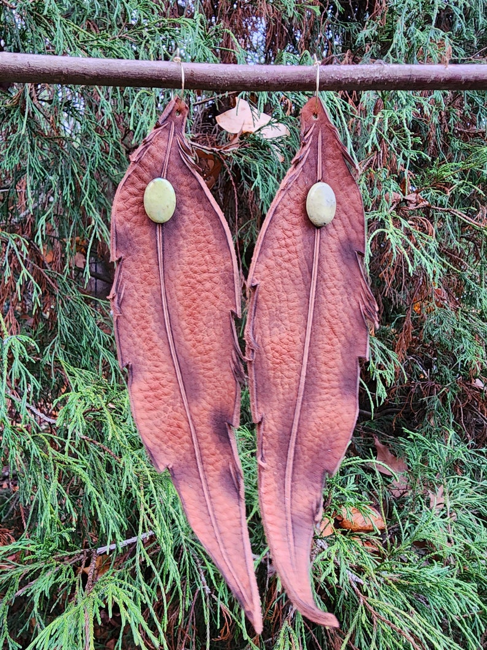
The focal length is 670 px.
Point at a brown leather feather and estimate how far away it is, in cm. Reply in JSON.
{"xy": [184, 344], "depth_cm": 18.2}
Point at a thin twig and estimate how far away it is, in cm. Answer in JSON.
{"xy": [123, 542], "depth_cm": 30.3}
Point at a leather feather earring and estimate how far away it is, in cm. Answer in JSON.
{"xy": [308, 342], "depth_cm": 18.4}
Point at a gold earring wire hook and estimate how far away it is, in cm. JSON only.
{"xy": [318, 81], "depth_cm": 20.0}
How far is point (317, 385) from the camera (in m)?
0.182
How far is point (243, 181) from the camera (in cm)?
39.2
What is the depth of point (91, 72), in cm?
19.9
